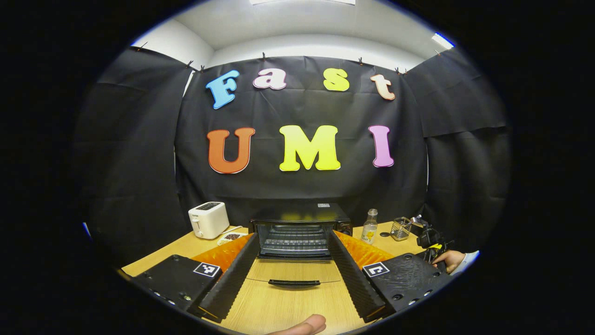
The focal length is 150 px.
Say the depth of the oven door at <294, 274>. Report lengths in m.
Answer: 0.355
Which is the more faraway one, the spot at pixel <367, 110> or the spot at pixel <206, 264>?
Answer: spot at pixel <367, 110>
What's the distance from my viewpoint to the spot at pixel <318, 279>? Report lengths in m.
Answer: 0.325
